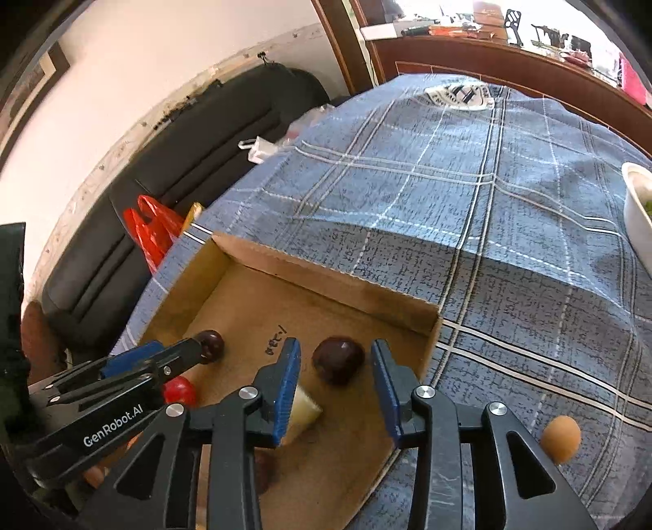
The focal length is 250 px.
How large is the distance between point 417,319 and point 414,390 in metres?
0.057

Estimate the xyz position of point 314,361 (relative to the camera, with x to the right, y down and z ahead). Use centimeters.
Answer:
(-1.0, 4.7, 13.9)

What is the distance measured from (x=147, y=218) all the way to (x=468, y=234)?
3.281ft

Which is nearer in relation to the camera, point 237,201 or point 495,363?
point 495,363

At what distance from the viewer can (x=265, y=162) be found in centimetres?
30.8

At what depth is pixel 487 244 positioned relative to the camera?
0.494 feet

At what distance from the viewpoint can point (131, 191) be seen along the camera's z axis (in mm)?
732

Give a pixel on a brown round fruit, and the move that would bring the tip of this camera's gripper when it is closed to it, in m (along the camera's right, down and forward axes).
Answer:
(338,359), offset (0.002, 0.006, 0.003)

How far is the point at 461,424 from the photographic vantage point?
0.210ft

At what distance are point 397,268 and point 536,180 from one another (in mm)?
175

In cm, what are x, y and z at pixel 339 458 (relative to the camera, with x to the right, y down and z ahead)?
(0.4, 10.2, 11.8)

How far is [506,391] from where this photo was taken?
10.8 cm

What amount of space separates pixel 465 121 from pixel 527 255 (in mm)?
228

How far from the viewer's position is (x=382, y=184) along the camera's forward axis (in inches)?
8.90

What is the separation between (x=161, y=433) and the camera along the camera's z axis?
0.167ft

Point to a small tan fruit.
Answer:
[561, 438]

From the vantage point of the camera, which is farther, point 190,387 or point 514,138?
point 514,138

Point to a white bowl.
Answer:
(636, 212)

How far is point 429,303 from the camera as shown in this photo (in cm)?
11.6

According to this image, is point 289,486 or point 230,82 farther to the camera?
point 230,82
